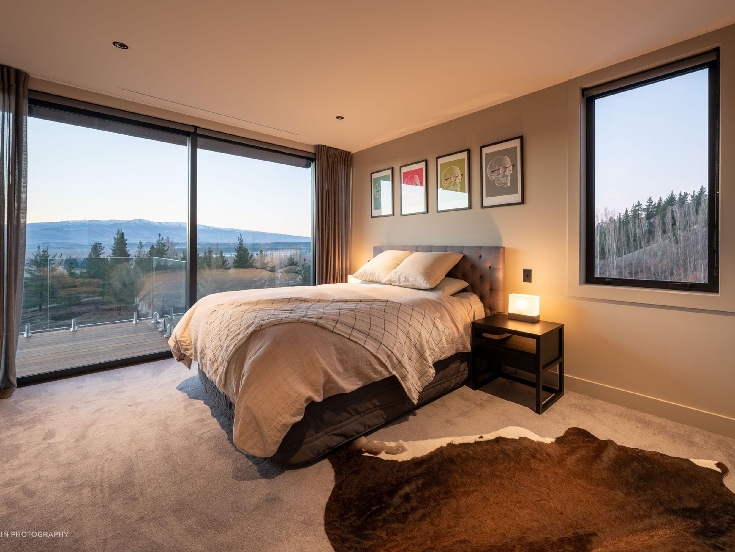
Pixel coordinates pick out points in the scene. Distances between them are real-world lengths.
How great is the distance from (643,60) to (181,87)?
3501mm

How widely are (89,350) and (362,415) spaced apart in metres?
2.87

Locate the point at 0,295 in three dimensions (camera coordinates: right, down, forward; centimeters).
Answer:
(-274, 15, 282)

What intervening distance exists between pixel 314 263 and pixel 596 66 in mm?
3502

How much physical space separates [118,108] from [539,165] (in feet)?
12.3

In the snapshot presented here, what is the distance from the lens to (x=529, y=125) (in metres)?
2.96

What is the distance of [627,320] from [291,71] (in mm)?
3075

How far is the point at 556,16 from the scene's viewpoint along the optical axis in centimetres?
203

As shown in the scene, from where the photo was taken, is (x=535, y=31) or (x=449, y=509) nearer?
(x=449, y=509)

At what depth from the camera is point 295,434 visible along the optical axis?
70.9 inches

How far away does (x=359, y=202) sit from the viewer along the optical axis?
15.8ft

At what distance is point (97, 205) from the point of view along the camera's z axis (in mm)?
3402

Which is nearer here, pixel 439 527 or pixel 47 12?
pixel 439 527

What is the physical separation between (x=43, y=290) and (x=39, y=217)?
2.05 ft

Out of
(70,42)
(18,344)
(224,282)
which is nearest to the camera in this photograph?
(70,42)

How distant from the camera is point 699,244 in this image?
2.20 m

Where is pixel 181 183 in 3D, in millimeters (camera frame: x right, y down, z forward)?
(-1933, -962, 3846)

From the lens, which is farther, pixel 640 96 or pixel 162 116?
pixel 162 116

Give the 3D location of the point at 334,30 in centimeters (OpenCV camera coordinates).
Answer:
(-20, -152, 224)

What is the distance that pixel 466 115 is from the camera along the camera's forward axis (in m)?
3.45

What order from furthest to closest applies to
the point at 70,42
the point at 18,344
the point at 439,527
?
the point at 18,344, the point at 70,42, the point at 439,527

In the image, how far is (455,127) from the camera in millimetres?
3561

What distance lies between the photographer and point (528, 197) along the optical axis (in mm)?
2988
